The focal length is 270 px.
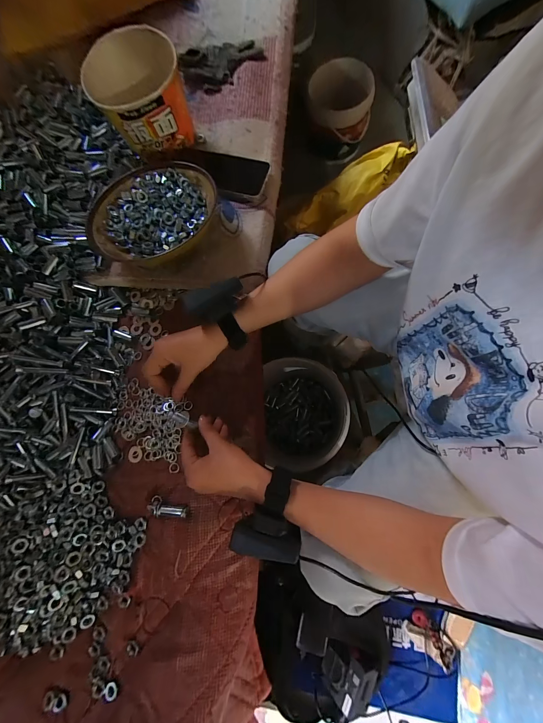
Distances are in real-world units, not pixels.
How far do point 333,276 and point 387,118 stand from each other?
44.86 inches

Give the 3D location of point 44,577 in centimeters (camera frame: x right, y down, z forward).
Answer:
(-27.8, 26.6, 33.0)

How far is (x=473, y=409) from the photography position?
9.35 inches

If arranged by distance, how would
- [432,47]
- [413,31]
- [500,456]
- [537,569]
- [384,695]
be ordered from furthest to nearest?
[413,31]
[432,47]
[384,695]
[500,456]
[537,569]

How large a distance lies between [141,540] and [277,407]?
1.594ft

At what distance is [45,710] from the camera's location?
31.8 centimetres

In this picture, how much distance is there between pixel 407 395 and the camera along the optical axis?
368 millimetres

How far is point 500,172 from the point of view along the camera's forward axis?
0.17 metres

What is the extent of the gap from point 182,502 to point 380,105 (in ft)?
4.57

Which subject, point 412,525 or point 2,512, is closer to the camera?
point 412,525

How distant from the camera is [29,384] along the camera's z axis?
381 mm

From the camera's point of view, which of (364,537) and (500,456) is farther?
(364,537)

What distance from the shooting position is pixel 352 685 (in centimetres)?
41.3

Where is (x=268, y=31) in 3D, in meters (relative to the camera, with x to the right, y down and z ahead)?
(-0.004, -0.647, 0.555)

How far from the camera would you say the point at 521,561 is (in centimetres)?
18.3

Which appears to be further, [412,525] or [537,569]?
[412,525]

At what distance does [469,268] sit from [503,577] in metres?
0.23

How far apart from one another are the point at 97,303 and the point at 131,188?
0.19m

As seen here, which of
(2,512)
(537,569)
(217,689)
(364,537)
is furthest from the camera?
(2,512)

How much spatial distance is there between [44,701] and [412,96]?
113.1 cm

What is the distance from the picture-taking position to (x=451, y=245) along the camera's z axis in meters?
0.22

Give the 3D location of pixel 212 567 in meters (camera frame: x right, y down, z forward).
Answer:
(-0.075, 0.266, 0.341)

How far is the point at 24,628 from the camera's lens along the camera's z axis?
1.075ft
